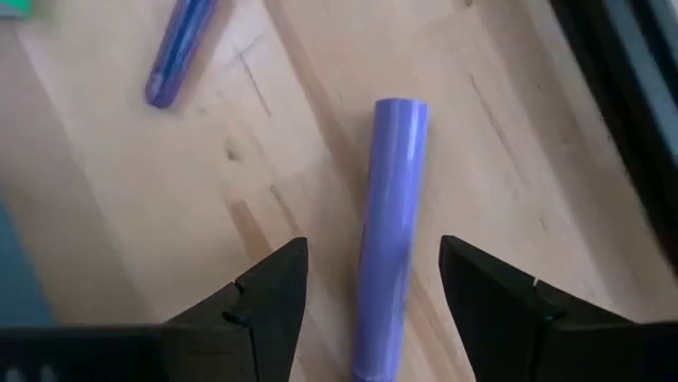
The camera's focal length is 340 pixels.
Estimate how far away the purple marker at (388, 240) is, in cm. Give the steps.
Actual span ≈ 1.6 cm
Edges: (363, 238), (411, 243)
Apparent span = √((411 - 363)² + (243 - 238)²) = 48 px
Distance from the camera = focal length · actual span / apparent span = 340 · 1.6 / 48 = 11.3 cm
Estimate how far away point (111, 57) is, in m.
0.12
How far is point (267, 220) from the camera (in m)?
0.12
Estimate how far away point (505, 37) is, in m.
0.12
